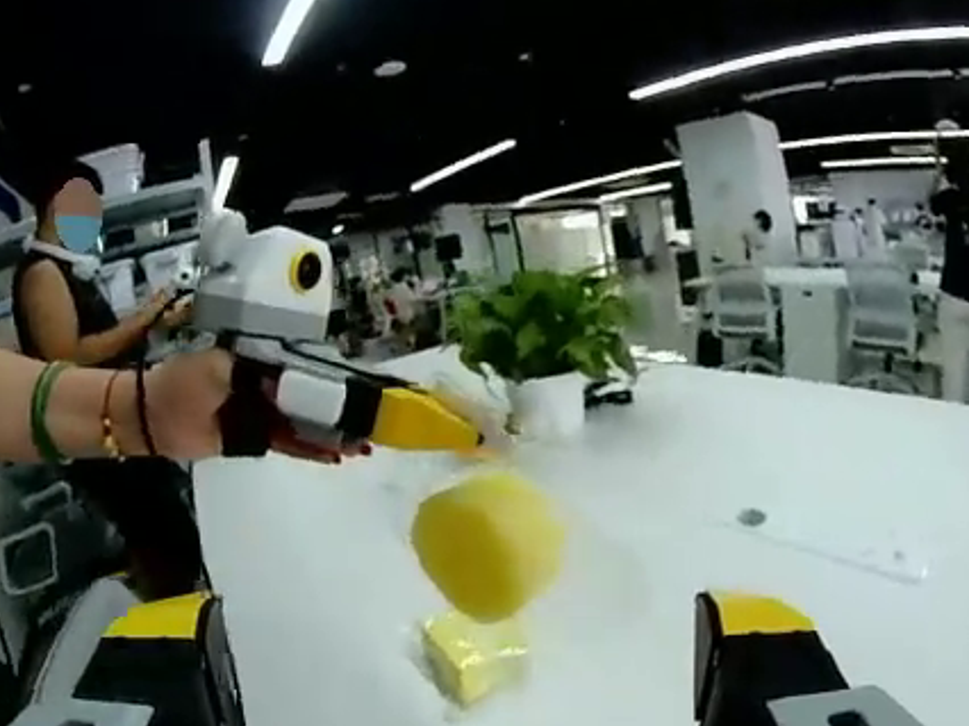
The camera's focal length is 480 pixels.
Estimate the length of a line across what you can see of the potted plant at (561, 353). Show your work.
Physical size ≈ 32.3 cm
Edge pixels: (460, 353), (628, 353)
Size in pixels = 628 - 460 = 168 px
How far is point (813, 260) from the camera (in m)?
4.060
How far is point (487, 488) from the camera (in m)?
0.226
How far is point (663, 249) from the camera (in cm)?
515.6
